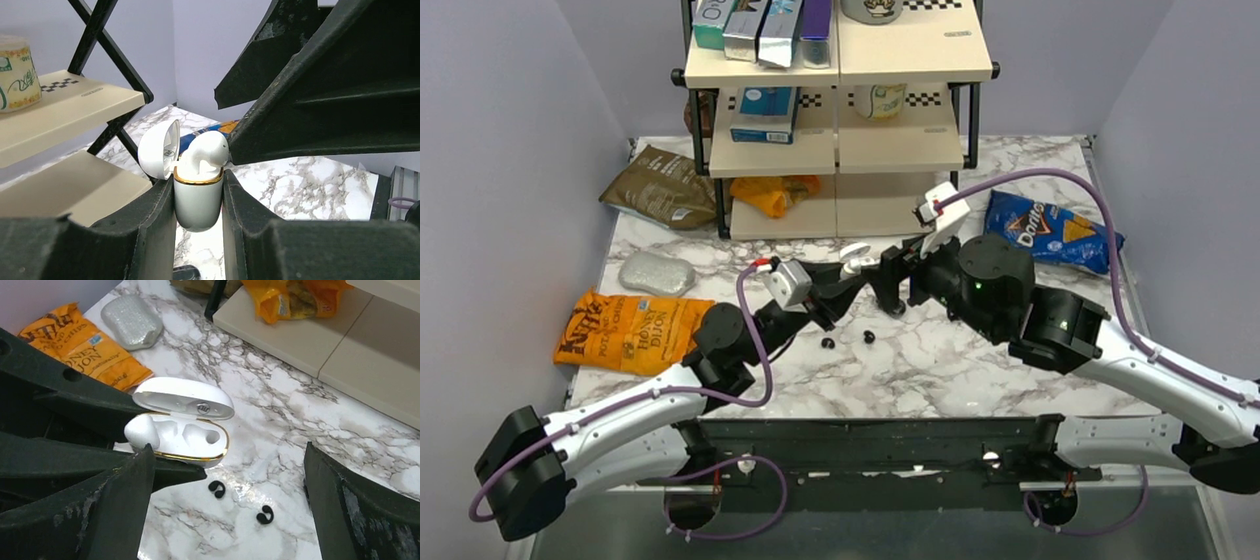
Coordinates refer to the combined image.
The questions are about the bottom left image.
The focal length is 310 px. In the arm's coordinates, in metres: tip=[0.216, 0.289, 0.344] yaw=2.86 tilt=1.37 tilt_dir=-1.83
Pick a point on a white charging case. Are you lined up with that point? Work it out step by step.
White charging case: pixel (177, 441)
Spot straight below the gripper: (260, 539)
Gap right in the picture ≈ -0.027 m
Gap up in the picture ≈ 0.011 m
Picture right, in the arm's axes = (cos(yaw), sin(yaw)) = (cos(2.86), sin(2.86)) = (-0.961, 0.278)
Picture up, in the arm's axes = (-sin(yaw), cos(yaw)) = (-0.278, -0.961)
Move = gap right * picture right + gap up * picture up = -0.027 * (-0.961, 0.278) + 0.011 * (-0.278, -0.961) = (0.023, -0.018) m
Target = tip + move = (0.216, 0.289) + (0.023, -0.018) = (0.239, 0.271) m
Distance to move = sqrt(0.023^2 + (-0.018)^2) = 0.029 m
Lined up (within 0.02 m)? 0.029 >= 0.02, so no
